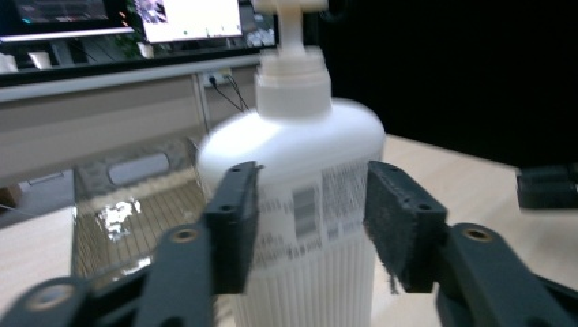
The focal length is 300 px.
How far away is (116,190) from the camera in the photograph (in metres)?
0.438

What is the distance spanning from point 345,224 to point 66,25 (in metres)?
1.902

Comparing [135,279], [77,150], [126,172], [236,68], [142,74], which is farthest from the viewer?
[236,68]

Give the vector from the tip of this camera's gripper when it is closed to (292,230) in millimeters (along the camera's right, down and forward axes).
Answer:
(-8, 23, 23)

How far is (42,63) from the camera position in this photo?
156.2 cm

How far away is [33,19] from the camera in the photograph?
139.9cm

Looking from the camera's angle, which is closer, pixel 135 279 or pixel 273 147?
pixel 135 279

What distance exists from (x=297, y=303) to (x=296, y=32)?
0.443 ft

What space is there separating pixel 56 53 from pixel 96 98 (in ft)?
1.878

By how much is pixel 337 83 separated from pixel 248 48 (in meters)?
0.463

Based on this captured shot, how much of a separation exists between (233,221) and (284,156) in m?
0.057

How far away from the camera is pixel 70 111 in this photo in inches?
51.64

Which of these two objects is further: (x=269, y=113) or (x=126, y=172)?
(x=126, y=172)

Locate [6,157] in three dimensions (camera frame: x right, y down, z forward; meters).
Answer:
(-1.199, -0.029, 1.245)

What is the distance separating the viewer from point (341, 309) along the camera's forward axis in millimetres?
168

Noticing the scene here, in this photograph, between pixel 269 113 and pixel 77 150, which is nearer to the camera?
pixel 269 113

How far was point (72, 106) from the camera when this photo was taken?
1.313 m

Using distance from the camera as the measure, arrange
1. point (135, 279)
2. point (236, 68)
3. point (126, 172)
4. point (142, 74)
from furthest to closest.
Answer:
1. point (236, 68)
2. point (142, 74)
3. point (126, 172)
4. point (135, 279)

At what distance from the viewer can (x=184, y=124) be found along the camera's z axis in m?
1.611

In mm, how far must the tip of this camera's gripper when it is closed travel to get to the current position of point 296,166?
18

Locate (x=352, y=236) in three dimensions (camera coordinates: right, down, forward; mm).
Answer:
(33, 38, 153)

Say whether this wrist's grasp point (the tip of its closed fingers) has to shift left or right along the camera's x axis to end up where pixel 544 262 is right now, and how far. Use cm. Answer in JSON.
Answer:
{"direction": "right", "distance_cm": 25.2}

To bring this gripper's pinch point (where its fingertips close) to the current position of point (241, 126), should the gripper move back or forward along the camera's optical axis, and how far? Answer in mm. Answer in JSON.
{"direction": "forward", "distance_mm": 32}

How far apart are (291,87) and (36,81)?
1048mm

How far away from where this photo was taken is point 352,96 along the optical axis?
1407 millimetres

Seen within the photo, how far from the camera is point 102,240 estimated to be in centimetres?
37.1

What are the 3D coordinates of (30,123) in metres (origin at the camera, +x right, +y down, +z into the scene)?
(-1.103, -0.174, 1.252)
